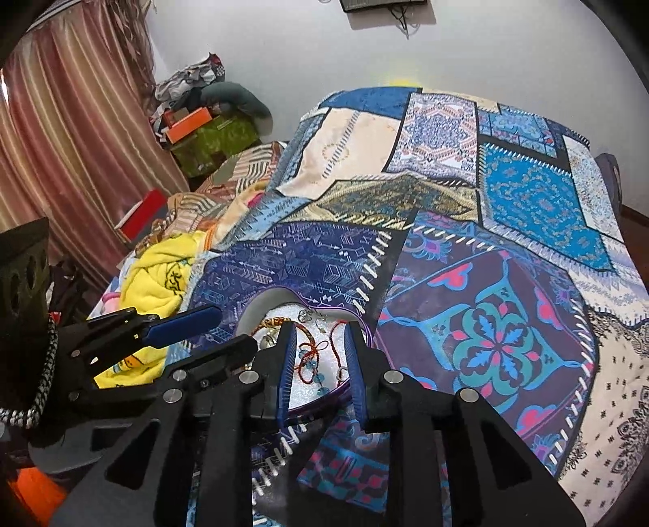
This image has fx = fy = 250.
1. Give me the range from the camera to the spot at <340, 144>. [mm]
467 millimeters.
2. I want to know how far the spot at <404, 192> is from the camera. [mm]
291 millimeters.
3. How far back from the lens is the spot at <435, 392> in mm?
70 millimeters.
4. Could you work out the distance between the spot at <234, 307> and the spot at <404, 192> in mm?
238 millimeters.
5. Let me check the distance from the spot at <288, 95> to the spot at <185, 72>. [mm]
701 millimeters.
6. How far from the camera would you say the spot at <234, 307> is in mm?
226 millimeters.
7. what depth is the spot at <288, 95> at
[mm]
1266 millimeters.
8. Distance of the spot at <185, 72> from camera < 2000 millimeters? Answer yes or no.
Yes.
